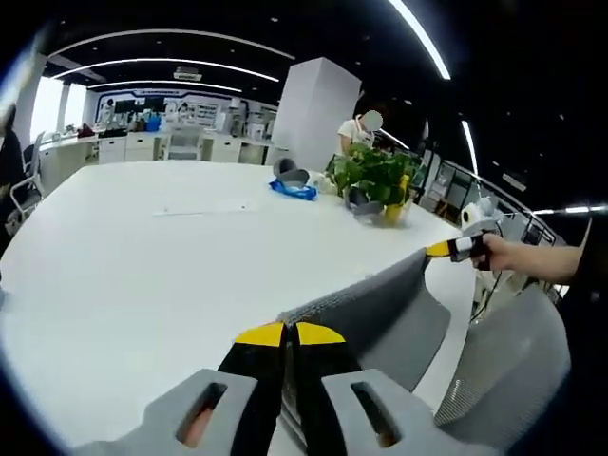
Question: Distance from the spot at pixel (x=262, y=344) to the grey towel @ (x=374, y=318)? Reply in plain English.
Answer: It comes to 170mm.

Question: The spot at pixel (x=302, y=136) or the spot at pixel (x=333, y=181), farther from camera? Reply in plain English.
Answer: That's the spot at pixel (x=302, y=136).

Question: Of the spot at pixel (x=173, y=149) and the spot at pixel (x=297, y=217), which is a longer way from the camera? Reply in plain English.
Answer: Probably the spot at pixel (x=173, y=149).

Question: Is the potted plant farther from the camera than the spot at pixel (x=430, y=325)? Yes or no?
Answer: yes

